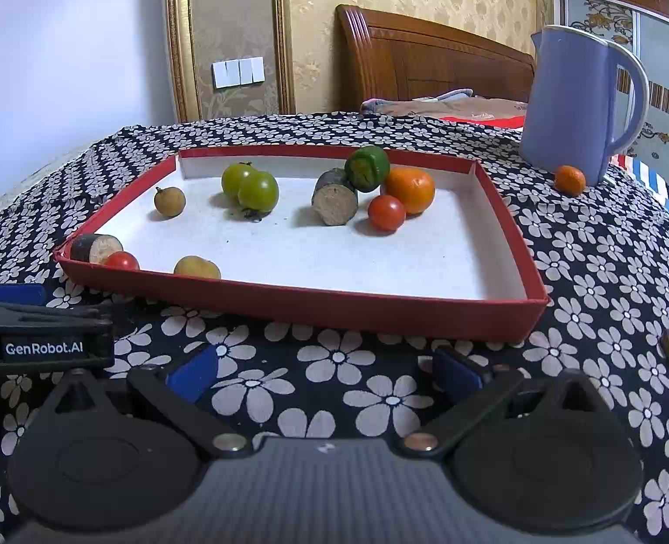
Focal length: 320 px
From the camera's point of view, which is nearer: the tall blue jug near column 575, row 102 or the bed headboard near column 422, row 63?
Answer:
tall blue jug
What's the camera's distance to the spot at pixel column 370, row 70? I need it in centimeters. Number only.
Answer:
106.8
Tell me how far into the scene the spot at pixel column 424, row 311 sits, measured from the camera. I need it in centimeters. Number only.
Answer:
14.6
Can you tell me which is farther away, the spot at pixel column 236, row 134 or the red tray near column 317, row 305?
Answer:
spot at pixel column 236, row 134
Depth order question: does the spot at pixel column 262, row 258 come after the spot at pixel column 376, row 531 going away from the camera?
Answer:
yes
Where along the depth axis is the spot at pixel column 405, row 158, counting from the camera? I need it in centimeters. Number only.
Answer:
28.9
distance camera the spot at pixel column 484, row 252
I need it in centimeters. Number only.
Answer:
21.6
